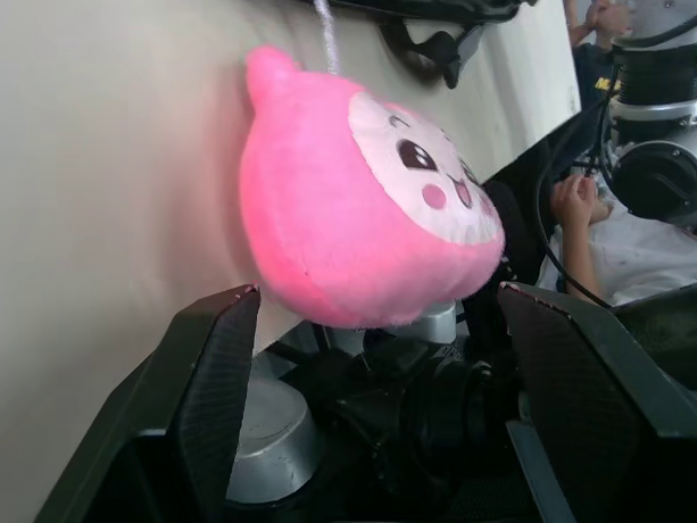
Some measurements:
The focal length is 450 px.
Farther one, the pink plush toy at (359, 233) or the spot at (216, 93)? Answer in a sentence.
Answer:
Ranking the pink plush toy at (359, 233) and the spot at (216, 93) by depth, the farther comes out as the spot at (216, 93).
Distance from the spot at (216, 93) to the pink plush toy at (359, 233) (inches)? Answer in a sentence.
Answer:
As the crow flies, the pink plush toy at (359, 233) to the spot at (216, 93) is 2.7 in.
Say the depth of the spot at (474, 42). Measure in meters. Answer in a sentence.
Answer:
The depth of the spot at (474, 42) is 0.324 m.
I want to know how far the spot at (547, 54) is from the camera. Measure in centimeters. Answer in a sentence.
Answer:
The camera is separated from the spot at (547, 54) by 51.6 cm.
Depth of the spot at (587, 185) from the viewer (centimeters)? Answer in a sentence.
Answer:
The depth of the spot at (587, 185) is 104.1 cm.
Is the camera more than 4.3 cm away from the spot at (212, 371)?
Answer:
yes
